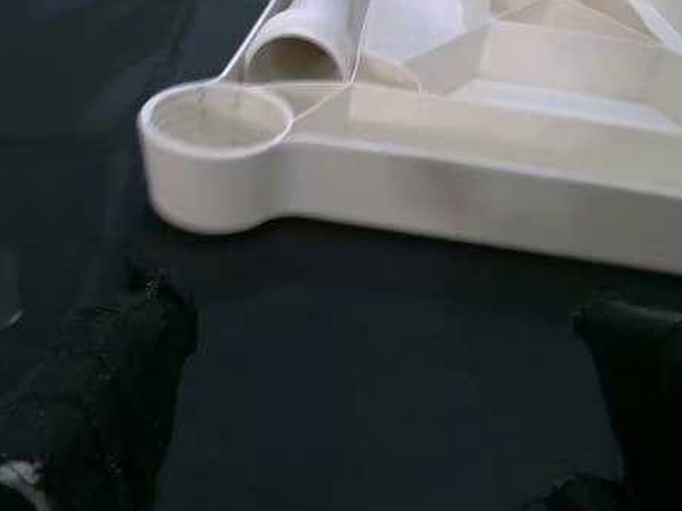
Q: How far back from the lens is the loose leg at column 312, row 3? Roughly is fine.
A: around 28 cm
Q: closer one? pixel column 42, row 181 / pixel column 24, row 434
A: pixel column 24, row 434
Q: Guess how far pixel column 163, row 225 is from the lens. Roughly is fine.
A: around 24 cm
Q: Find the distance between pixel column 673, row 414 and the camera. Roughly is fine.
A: around 8 cm
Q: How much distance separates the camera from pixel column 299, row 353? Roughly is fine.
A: around 20 cm
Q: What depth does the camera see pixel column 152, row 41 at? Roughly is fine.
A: around 36 cm
